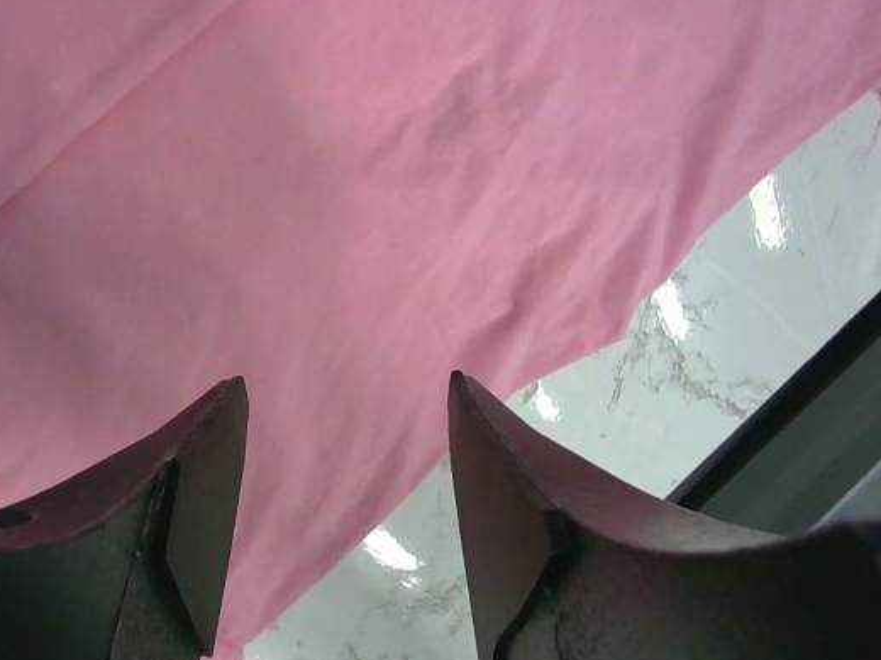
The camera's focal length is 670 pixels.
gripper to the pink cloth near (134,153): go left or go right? left
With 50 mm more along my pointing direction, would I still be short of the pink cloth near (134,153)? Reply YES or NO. YES
